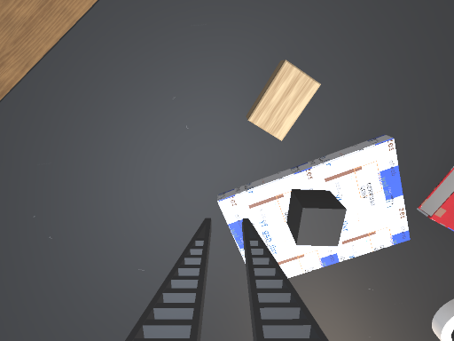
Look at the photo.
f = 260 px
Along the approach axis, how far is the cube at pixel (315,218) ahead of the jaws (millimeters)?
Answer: 63 millimeters
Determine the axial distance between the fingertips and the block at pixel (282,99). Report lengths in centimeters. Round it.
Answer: 9 centimeters
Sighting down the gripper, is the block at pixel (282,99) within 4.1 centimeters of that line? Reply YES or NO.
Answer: NO
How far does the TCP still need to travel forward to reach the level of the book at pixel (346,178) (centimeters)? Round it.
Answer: 10 centimeters
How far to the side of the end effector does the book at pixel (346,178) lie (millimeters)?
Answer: Right: 124 millimeters
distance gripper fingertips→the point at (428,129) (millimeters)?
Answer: 245 millimeters
